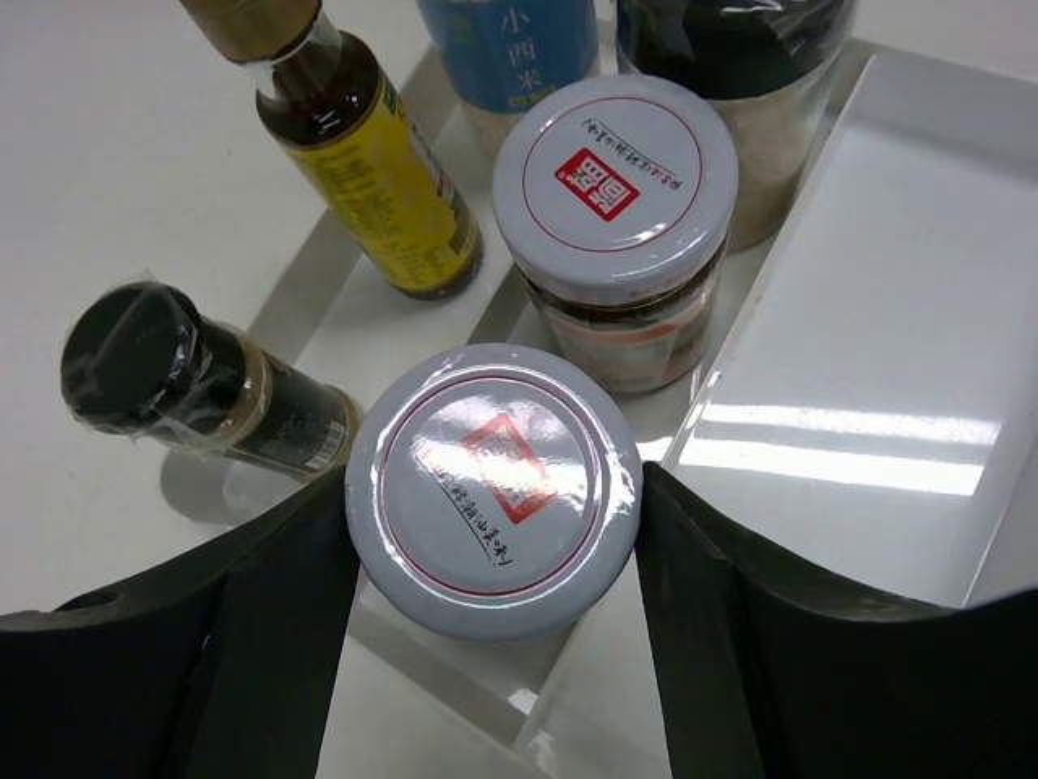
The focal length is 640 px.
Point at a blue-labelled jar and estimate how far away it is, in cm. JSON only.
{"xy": [505, 39], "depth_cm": 20.2}
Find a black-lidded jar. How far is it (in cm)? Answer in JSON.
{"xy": [730, 49], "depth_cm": 15.3}
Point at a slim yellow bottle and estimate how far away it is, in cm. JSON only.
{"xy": [365, 163], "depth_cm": 18.4}
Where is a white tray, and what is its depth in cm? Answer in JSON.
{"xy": [844, 325], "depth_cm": 23.2}
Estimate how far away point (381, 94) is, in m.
0.175
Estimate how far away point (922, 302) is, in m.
0.229
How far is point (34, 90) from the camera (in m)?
0.358
